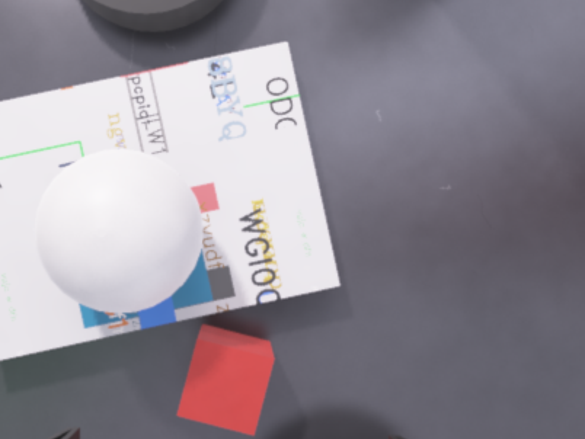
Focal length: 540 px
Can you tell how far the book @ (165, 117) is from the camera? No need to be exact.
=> 10 inches
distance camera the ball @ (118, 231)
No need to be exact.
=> 7 inches
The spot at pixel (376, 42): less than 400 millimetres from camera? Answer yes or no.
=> Yes
